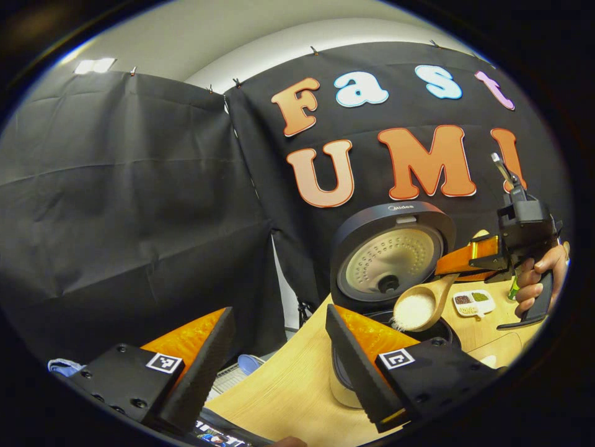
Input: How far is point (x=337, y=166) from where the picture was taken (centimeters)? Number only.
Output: 81
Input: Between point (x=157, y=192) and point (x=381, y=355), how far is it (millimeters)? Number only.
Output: 702
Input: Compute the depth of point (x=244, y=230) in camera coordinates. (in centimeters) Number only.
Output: 92
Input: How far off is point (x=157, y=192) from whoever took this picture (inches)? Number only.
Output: 21
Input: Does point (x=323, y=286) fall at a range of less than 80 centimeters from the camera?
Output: Nope
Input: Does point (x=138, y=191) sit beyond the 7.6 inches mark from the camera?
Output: Yep
